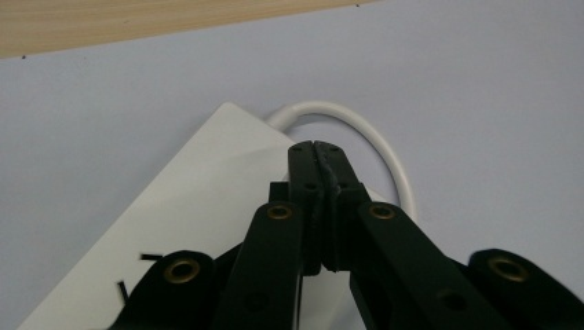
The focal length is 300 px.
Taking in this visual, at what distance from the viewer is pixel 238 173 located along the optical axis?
0.122 metres

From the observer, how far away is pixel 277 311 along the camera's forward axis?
4.9cm

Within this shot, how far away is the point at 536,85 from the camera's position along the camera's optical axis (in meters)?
0.196

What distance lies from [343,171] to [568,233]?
153 mm

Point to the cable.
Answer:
(375,138)

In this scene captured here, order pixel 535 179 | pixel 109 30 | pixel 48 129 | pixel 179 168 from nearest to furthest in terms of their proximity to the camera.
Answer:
1. pixel 179 168
2. pixel 48 129
3. pixel 535 179
4. pixel 109 30

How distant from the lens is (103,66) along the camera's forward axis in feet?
0.532

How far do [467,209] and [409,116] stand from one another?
60 mm

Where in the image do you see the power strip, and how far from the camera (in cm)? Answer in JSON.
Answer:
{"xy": [208, 193], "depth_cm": 11.7}

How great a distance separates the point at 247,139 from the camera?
0.128 metres

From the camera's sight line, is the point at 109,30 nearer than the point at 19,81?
No

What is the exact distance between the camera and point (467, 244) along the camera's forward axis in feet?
0.487

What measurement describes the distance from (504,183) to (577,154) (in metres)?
0.058

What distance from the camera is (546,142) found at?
179mm

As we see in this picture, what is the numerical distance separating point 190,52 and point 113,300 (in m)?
0.133

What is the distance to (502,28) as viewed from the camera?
0.214 m

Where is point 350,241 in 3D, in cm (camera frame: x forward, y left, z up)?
(7.9, -1.5, -2.0)

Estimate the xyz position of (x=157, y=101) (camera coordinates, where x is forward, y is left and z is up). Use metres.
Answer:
(0.158, 0.071, 0.034)

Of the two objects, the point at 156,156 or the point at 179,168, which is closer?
the point at 179,168
